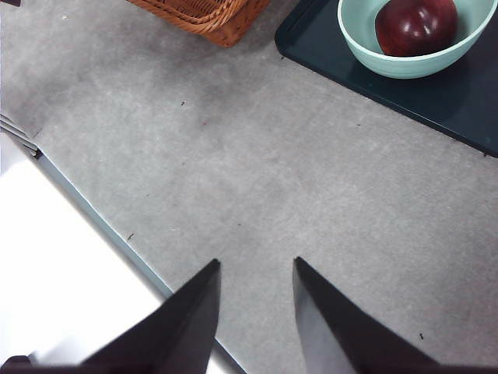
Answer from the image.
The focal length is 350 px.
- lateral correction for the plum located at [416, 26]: Right.
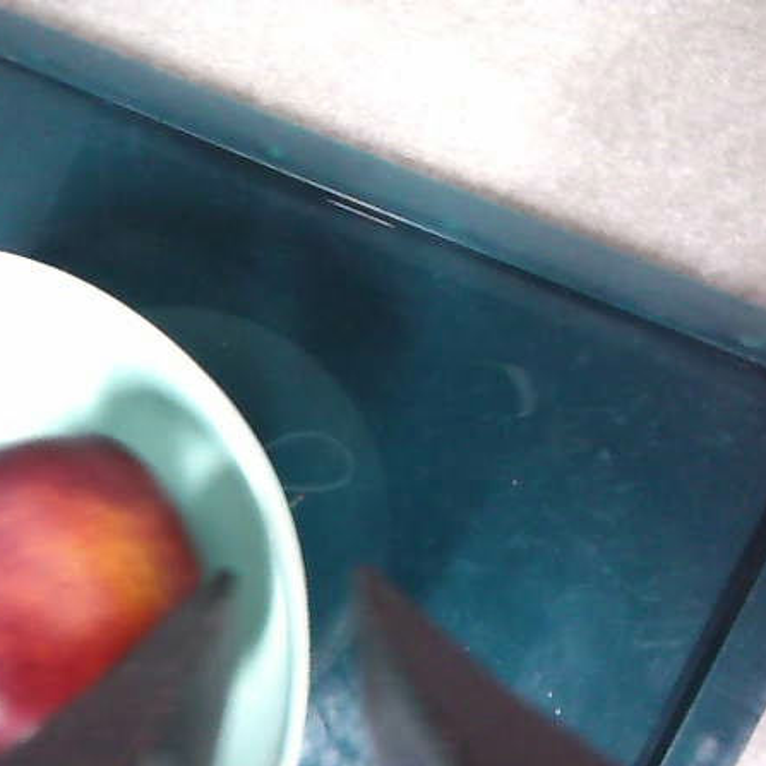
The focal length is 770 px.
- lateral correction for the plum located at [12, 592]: Left.
